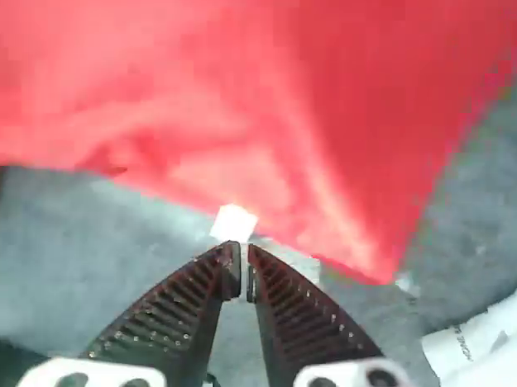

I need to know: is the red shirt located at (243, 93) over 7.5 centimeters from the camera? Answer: Yep.
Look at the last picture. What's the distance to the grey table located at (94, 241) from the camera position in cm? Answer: About 21.5 centimeters.
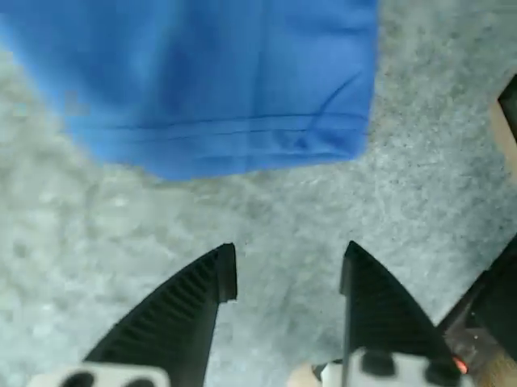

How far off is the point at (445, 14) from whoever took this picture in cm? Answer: About 15.9 centimeters.
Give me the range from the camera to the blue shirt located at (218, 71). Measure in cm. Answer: About 16.8 centimeters.
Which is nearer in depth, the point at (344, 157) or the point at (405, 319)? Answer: The point at (405, 319).
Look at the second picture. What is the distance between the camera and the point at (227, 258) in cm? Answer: About 12.4 centimeters.
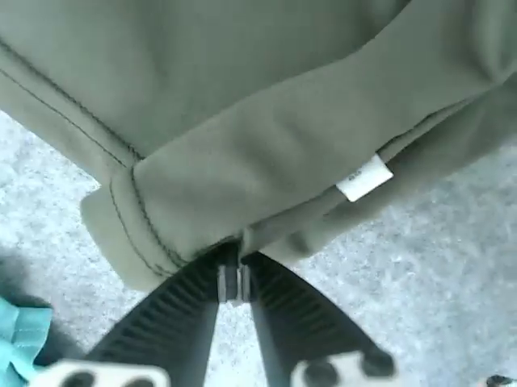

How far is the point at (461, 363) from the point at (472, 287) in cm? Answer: About 5.8 centimeters.
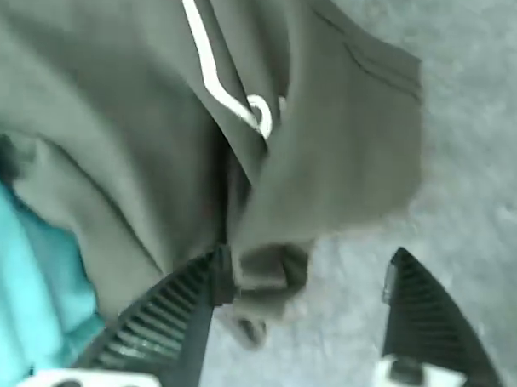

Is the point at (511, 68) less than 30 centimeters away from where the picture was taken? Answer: Yep.
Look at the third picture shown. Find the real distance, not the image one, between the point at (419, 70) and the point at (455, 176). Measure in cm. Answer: About 6.0 centimeters.
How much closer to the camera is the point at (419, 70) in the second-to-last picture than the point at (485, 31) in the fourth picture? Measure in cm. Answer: 3.3 centimeters.
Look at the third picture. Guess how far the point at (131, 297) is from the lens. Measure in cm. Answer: About 17.8 centimeters.
